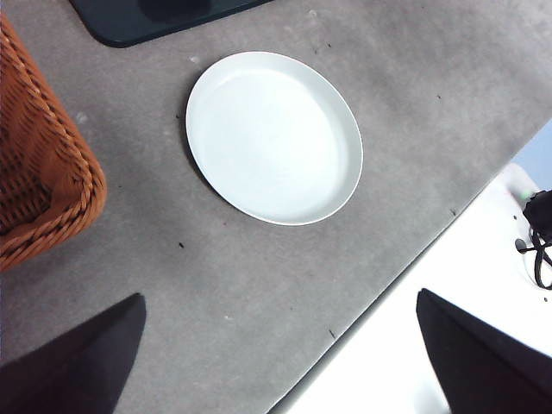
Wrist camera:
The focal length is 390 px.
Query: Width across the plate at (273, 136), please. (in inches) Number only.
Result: 7.4
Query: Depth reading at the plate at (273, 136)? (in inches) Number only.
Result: 15.7
